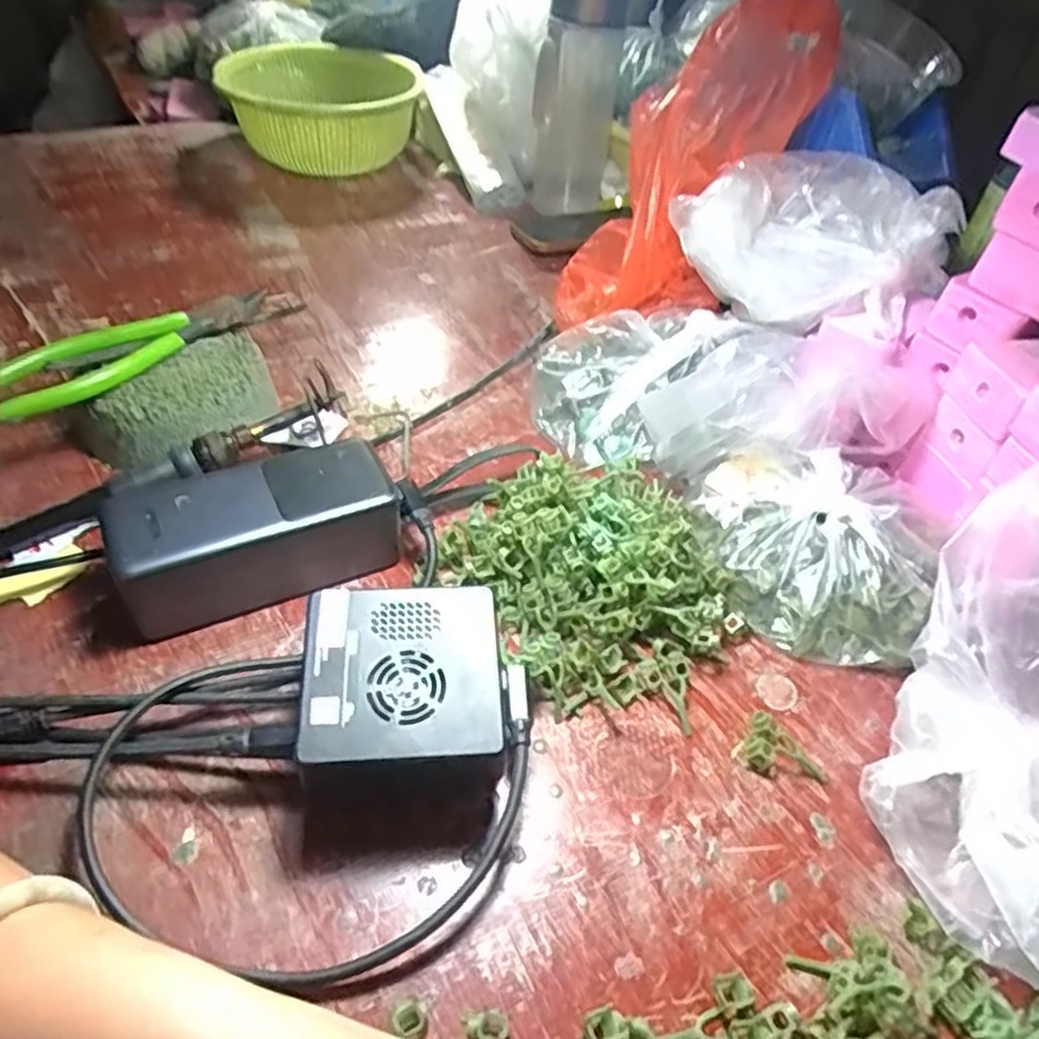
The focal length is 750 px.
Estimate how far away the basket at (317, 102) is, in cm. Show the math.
Opposite edges: (212, 82), (414, 118)
Real size ~ 20.0 cm
Apparent size = sqrt((414 - 212)**2 + (118 - 82)**2) = 205 px
Depth = focal length * real size / apparent size = 750 * 20.0 / 205 = 73.2 cm
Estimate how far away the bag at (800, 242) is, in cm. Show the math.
Opposite edges: (693, 268), (958, 194)
Real size ~ 16.8 cm
Apparent size = sqrt((958 - 693)**2 + (268 - 194)**2) = 275 px
Depth = focal length * real size / apparent size = 750 * 16.8 / 275 = 45.8 cm
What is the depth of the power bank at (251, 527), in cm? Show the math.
Opposite edges: (109, 573), (396, 490)
Real size ~ 14.6 cm
Apparent size = sqrt((396 - 109)**2 + (573 - 490)**2) = 299 px
Depth = focal length * real size / apparent size = 750 * 14.6 / 299 = 36.6 cm
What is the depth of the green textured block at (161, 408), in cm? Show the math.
Opposite edges: (76, 442), (267, 365)
Real size ~ 11.7 cm
Apparent size = sqrt((267 - 76)**2 + (442 - 365)**2) = 206 px
Depth = focal length * real size / apparent size = 750 * 11.7 / 206 = 42.6 cm
